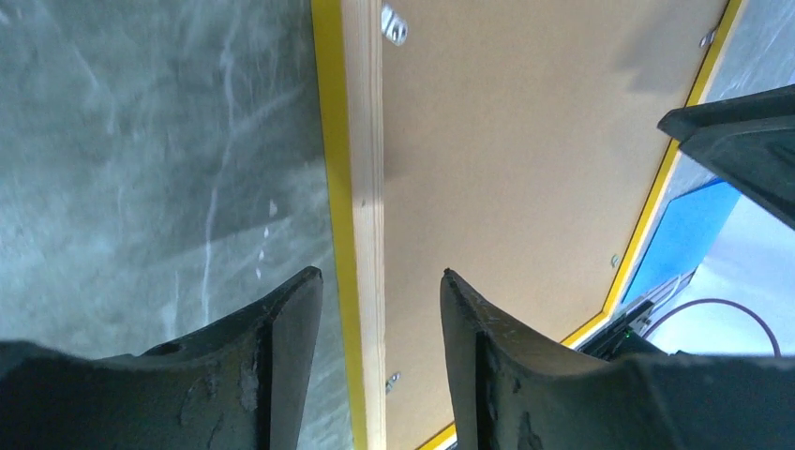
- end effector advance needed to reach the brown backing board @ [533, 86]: 11.4 centimeters.
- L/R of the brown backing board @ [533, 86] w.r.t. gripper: Right.
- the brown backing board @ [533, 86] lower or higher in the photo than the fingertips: Higher.
